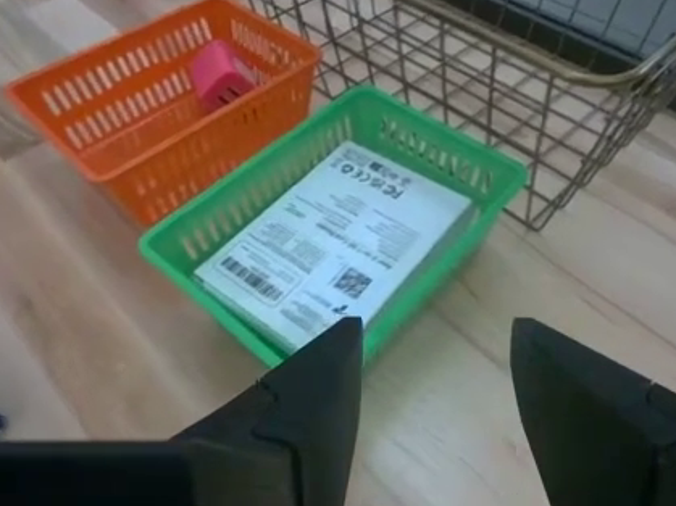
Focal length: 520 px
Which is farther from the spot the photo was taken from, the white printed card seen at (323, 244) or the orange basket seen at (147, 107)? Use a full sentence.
For the white printed card seen at (323, 244) versus the orange basket seen at (147, 107), the deeper object is the orange basket.

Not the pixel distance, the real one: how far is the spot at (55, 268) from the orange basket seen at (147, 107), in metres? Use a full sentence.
Measured in 3D, the distance from the spot at (55, 268) to the orange basket seen at (147, 107) is 0.131 m.

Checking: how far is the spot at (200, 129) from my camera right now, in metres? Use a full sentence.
The spot at (200, 129) lies at roughly 0.288 m from the camera.

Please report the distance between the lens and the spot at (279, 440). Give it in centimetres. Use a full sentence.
Looking through the camera, the spot at (279, 440) is about 6.0 cm away.

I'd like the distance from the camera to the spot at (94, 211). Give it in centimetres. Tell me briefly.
The depth of the spot at (94, 211) is 33.3 cm.

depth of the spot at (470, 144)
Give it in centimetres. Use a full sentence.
In camera coordinates, the spot at (470, 144) has a depth of 26.1 cm.

